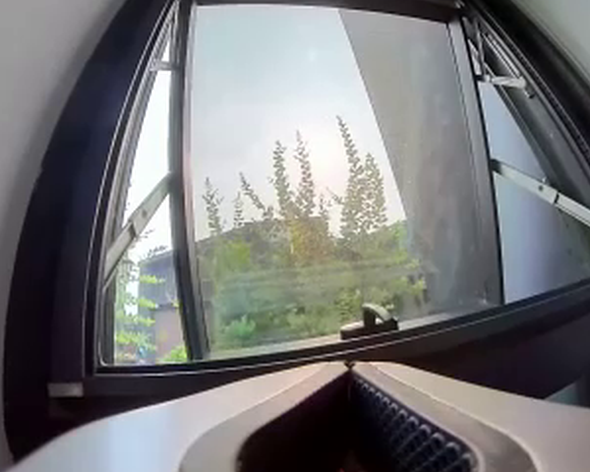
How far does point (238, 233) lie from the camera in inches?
23.04

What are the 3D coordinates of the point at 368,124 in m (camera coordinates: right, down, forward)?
(0.155, -0.243, 0.607)

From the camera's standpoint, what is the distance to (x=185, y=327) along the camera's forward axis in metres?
0.548

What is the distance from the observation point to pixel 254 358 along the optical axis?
0.694 feet

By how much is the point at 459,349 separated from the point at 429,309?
44.9 centimetres

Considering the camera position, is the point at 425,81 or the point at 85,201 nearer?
the point at 85,201

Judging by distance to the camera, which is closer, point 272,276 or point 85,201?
point 85,201

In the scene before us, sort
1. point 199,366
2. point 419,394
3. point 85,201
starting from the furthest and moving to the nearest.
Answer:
point 85,201, point 199,366, point 419,394

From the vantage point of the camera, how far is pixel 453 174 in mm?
627

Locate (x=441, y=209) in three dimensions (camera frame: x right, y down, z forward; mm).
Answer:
(333, -59, 626)

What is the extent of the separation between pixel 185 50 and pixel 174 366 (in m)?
0.581

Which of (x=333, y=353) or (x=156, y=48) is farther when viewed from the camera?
(x=156, y=48)

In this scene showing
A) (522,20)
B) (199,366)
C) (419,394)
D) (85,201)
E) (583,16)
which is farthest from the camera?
(522,20)

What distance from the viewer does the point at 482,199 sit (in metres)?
0.602

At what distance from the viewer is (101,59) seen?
288 millimetres

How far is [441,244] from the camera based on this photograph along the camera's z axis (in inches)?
24.66

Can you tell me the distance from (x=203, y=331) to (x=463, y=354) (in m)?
0.479

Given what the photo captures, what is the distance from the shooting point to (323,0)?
1.885 ft

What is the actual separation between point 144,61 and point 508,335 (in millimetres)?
511

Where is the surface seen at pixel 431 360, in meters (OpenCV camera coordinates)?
(0.104, 0.101, 0.211)

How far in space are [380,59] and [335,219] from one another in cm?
39.4

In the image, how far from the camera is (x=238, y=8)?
57.7 centimetres

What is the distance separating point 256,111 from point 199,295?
1.247 feet
